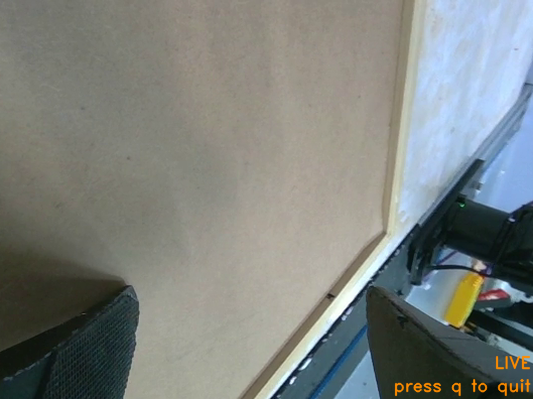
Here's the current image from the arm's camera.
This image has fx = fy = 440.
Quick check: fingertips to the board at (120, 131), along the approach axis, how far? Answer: Approx. 2.9 cm.
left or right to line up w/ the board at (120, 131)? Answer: Left.
